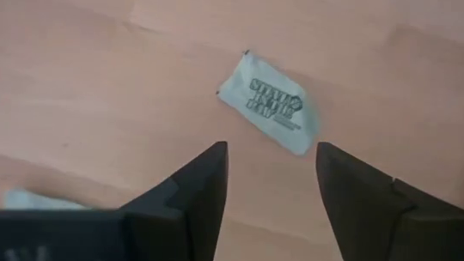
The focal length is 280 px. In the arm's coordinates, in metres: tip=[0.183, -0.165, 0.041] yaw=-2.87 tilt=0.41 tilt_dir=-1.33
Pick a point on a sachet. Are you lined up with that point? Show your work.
Sachet: pixel (271, 105)
Where the gripper would land: (261, 149)
Gap right in the picture ≈ 0.005 m
Gap up in the picture ≈ 0.027 m
Picture right, in the arm's axes = (cos(yaw), sin(yaw)) = (cos(-2.87), sin(-2.87)) = (-0.963, -0.268)
Picture up, in the arm's axes = (-sin(yaw), cos(yaw)) = (0.268, -0.963)
Move = gap right × picture right + gap up × picture up = 0.005 × (-0.963, -0.268) + 0.027 × (0.268, -0.963) = (0.002, -0.027) m
Target = tip + move = (0.183, -0.165) + (0.002, -0.027) = (0.185, -0.192) m
Distance to move = √(0.002² + (-0.027)²) = 0.027 m
Lined up (within 0.02 m)? 0.027 ≥ 0.02, so no
